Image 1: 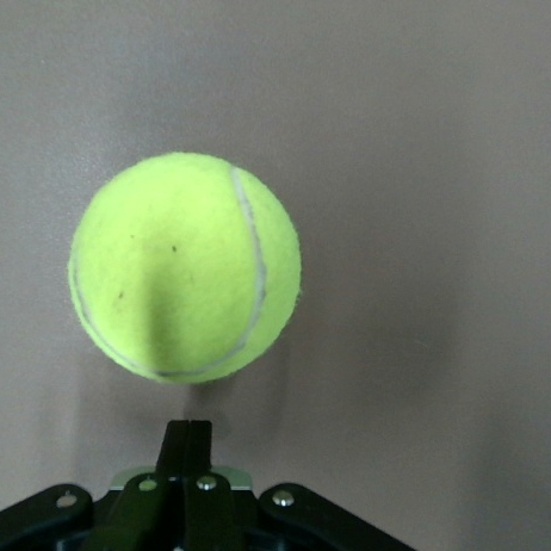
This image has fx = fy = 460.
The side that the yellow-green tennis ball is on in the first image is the left.
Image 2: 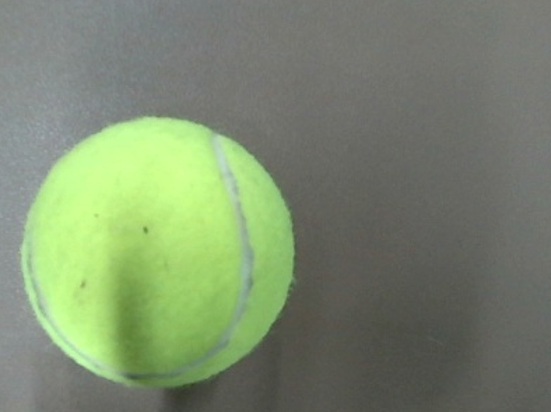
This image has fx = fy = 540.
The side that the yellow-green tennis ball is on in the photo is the left.
